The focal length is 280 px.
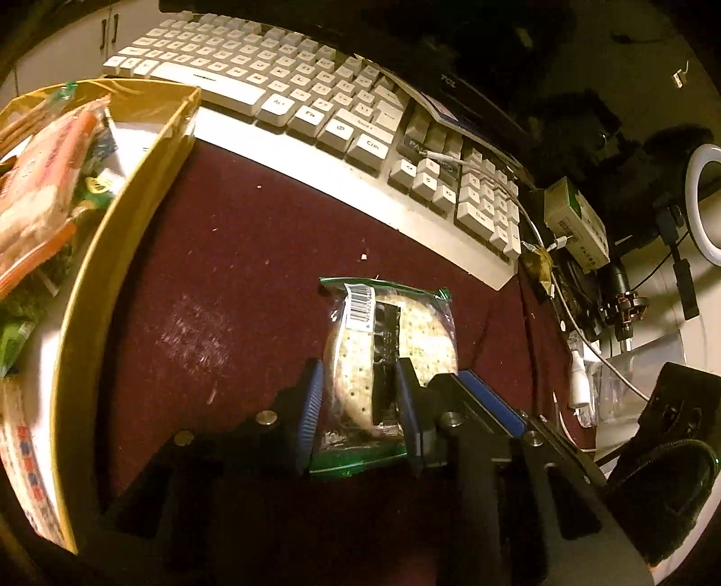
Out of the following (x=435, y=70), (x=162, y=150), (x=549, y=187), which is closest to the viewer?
(x=162, y=150)

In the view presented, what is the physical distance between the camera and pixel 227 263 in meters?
0.124

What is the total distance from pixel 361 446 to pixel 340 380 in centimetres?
3.1

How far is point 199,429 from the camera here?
9.2 centimetres

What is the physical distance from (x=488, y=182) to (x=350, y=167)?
0.130 m

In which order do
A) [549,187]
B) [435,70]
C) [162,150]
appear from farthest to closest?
1. [549,187]
2. [435,70]
3. [162,150]

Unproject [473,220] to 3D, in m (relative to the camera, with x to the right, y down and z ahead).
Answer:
(0.089, -0.060, 0.194)

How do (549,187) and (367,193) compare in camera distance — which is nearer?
(367,193)

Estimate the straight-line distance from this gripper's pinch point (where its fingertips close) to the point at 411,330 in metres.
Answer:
0.033

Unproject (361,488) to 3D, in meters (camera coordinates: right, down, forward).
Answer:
(0.002, 0.091, 0.109)

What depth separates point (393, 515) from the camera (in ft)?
0.356

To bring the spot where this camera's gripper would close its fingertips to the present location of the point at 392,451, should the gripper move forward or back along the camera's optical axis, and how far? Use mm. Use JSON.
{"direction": "back", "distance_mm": 22}

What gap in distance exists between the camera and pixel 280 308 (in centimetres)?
12.8

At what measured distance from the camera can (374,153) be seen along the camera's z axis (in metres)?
0.167

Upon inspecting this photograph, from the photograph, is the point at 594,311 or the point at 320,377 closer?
the point at 320,377

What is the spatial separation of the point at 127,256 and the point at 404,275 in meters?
0.152

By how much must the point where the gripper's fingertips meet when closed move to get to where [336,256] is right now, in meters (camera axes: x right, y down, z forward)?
(-0.011, -0.058, 0.022)

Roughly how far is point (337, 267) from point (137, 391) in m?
0.119

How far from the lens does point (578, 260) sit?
253mm

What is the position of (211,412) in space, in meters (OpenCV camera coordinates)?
(-0.061, 0.048, 0.097)

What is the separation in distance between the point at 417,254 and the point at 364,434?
12.1 cm

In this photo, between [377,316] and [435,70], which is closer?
[377,316]

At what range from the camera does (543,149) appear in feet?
0.743

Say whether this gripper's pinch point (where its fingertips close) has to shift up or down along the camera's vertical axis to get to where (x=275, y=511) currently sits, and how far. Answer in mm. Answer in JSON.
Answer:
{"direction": "down", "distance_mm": 58}

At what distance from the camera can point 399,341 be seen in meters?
0.128

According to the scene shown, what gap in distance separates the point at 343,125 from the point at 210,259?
4.86 inches

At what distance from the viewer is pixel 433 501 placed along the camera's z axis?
0.392 feet
